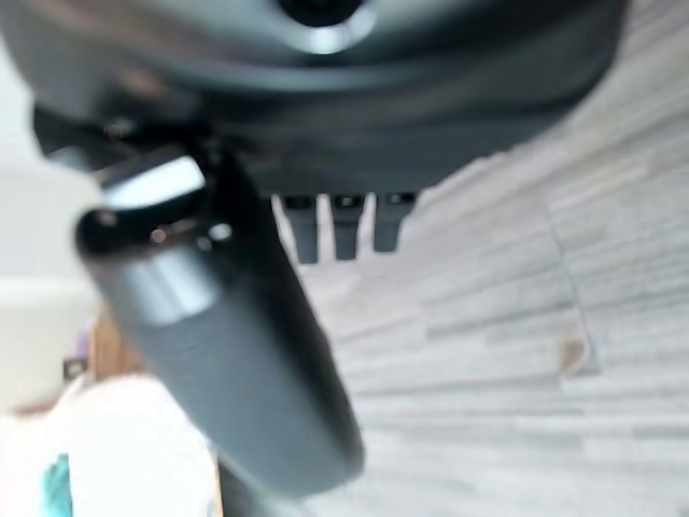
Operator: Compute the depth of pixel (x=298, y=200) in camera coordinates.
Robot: Approximately 0.119 metres
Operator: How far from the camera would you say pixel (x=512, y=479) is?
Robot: Approximately 0.579 metres
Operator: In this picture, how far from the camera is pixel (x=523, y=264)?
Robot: Approximately 0.571 metres
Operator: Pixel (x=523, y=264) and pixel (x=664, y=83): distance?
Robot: Approximately 0.310 metres
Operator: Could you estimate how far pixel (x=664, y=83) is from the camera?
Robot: Approximately 0.443 metres
